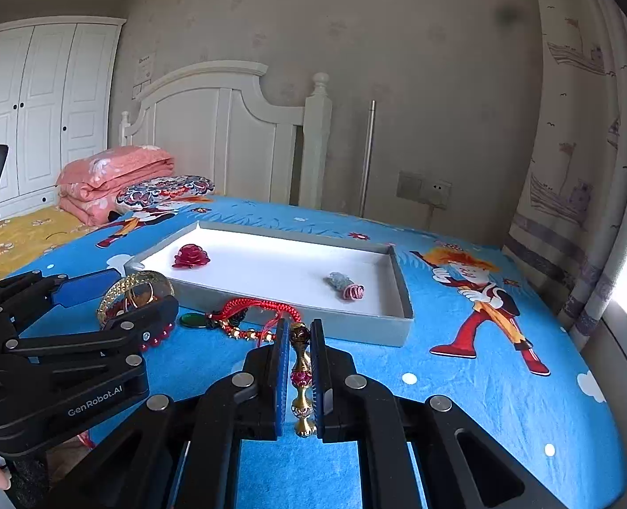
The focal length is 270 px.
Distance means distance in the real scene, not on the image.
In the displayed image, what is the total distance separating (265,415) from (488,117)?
94.7cm

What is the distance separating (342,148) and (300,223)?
50.6 centimetres

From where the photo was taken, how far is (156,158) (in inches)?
44.49

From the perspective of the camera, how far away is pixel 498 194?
0.712 metres

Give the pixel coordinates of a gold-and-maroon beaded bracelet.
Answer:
(301, 378)

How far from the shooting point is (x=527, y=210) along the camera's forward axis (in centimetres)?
48.8

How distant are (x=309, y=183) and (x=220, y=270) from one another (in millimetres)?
678

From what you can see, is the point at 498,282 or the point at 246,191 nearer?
the point at 498,282

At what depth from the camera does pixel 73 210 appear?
3.131ft

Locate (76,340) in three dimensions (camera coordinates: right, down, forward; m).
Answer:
(-0.101, 0.036, 0.079)

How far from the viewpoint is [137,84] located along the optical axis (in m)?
1.328

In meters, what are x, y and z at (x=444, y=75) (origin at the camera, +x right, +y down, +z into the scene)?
(0.429, -0.579, 0.667)

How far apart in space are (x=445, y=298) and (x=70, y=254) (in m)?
0.563

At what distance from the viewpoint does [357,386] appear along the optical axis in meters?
0.069

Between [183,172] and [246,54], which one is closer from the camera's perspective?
[246,54]

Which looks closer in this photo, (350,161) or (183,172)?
(350,161)

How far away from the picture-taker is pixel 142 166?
1062 millimetres

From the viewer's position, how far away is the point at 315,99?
2.675ft
